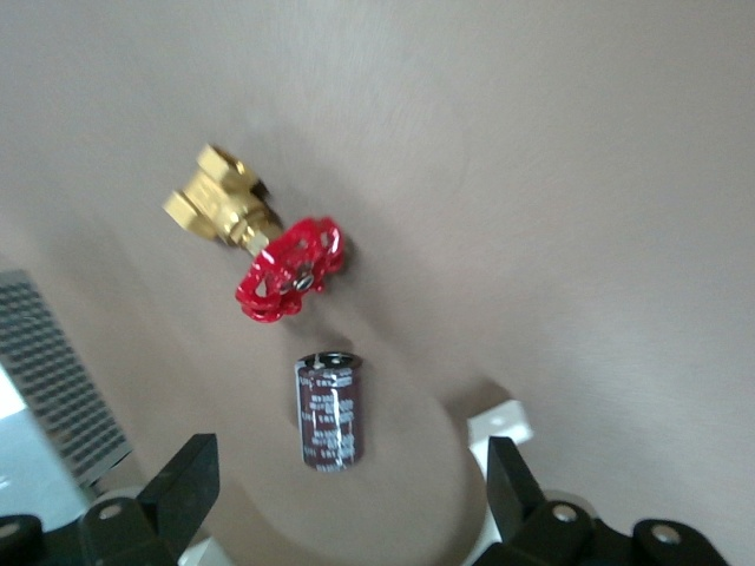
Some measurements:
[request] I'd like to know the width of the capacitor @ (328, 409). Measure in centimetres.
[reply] approx. 2.8cm
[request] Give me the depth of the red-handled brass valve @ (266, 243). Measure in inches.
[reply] approx. 7.2in
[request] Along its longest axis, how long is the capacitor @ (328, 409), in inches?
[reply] approx. 2.1in
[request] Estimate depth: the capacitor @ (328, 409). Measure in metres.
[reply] approx. 0.197m
